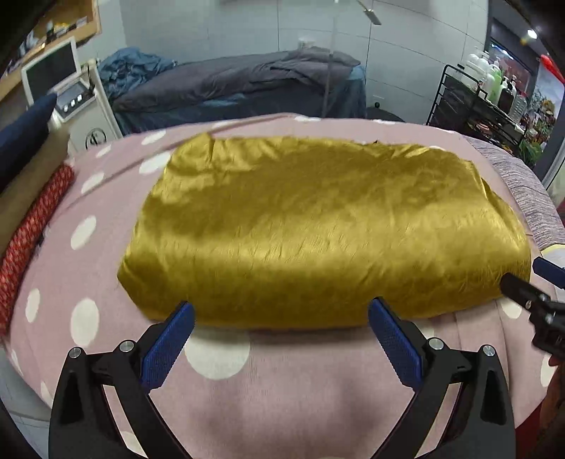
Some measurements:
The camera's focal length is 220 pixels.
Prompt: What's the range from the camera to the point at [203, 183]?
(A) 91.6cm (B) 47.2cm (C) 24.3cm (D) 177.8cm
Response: C

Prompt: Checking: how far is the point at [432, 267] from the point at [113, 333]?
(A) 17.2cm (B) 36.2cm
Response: B

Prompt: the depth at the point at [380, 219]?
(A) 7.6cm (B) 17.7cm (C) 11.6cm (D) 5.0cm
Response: B

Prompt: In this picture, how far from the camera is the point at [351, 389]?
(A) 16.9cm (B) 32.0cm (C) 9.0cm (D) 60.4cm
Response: A

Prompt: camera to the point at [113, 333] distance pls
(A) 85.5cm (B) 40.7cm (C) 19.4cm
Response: C

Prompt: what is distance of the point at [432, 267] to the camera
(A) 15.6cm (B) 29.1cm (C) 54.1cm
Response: A

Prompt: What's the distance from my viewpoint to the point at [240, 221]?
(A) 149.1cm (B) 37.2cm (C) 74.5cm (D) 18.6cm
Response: D

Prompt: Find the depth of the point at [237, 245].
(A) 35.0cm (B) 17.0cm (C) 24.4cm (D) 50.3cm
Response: B

